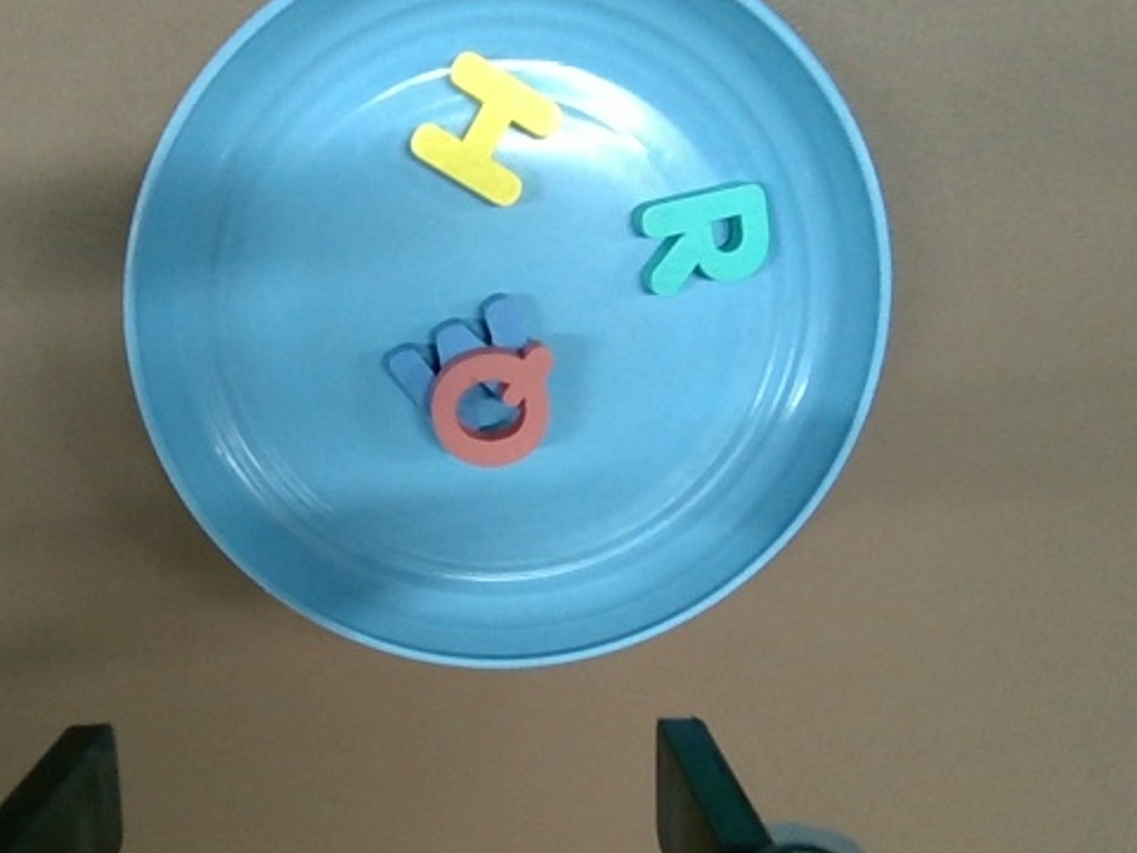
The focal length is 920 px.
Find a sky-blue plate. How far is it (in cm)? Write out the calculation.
Position in the image: (254, 516)
Edges: (124, 292), (889, 292)
Apparent span = 889 − 124 = 765 px
Physical span ≈ 19.6 cm
Distance = focal length × physical span / apparent span = 920 × 19.6 / 765 = 23.6 cm
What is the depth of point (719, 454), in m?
0.265
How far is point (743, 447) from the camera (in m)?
0.263
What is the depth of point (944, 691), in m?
0.303
